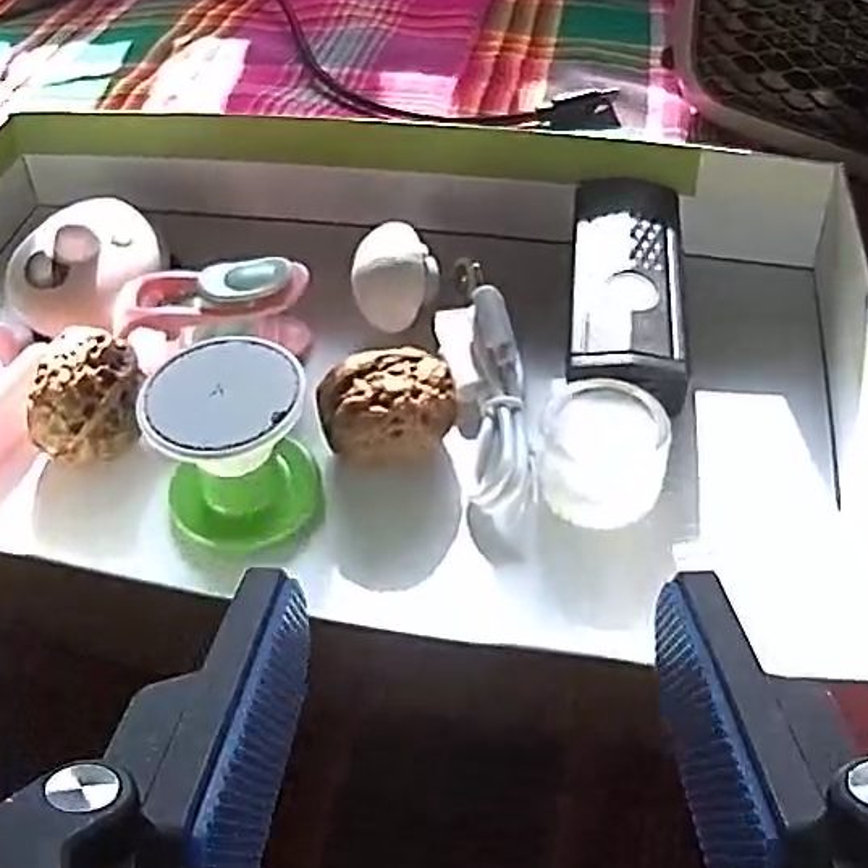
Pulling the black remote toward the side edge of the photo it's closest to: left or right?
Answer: right
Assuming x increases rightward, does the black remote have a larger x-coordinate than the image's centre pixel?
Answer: yes
